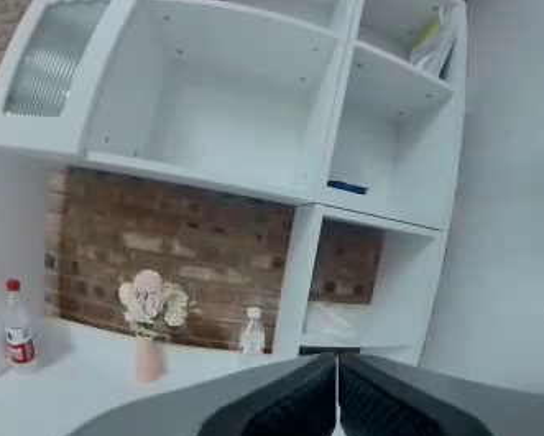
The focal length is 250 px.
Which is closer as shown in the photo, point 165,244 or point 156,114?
point 156,114

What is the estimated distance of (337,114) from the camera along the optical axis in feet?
1.360

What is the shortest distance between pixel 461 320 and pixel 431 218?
503 millimetres

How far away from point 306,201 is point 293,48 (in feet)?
1.113

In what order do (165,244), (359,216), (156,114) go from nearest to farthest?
1. (359,216)
2. (156,114)
3. (165,244)

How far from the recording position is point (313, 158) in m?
0.440

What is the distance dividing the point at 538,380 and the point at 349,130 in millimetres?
873

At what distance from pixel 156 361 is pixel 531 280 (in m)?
1.036

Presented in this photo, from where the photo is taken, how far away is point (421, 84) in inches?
17.87

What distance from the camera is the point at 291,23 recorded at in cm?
40.9

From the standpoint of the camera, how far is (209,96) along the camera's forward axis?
64.0cm

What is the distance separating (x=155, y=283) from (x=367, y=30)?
929 millimetres

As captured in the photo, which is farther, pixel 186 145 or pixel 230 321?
pixel 230 321

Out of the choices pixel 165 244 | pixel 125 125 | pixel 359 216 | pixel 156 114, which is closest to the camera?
pixel 359 216

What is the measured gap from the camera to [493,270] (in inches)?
21.83

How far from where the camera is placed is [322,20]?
0.640 metres

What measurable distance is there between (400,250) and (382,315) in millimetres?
187

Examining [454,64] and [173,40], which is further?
[173,40]

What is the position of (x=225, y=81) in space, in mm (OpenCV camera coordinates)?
(-134, -363, 642)

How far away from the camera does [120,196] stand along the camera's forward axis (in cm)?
70.4

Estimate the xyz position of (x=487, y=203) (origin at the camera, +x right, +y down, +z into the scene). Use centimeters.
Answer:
(70.1, -6.1, 62.6)

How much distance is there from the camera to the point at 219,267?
72.3 cm

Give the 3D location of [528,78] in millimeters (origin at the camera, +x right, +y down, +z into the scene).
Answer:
(804, -498, 487)
